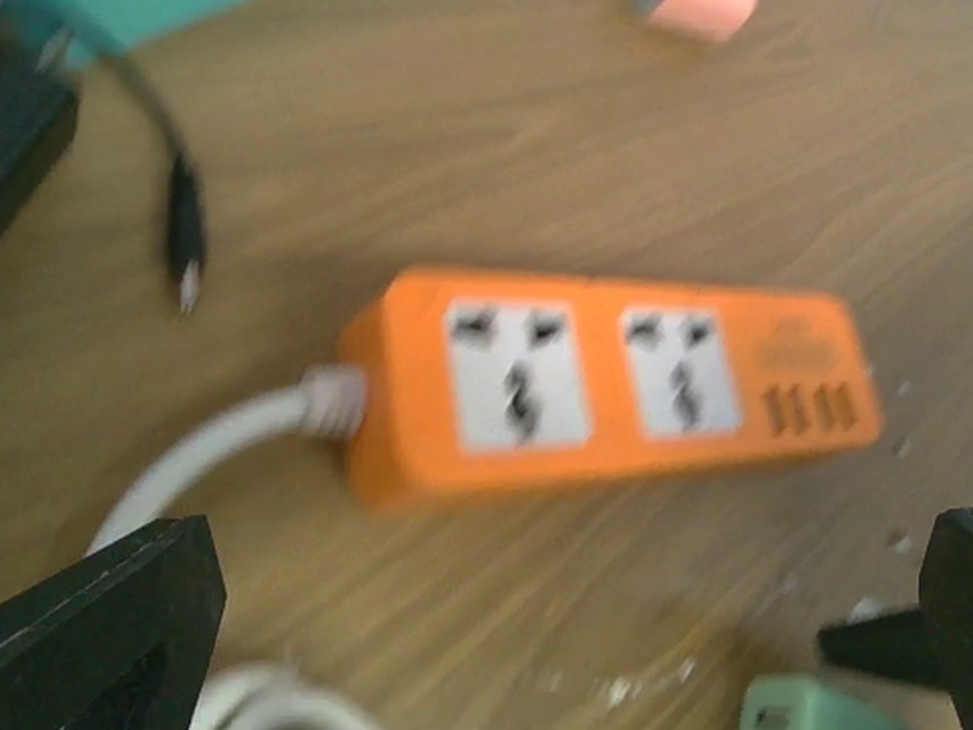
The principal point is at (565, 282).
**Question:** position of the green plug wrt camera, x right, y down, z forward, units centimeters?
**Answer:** [5.7, 10.8, 19.5]

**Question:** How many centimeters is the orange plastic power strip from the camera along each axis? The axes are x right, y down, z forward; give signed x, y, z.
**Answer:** [-1.3, 2.2, 17.8]

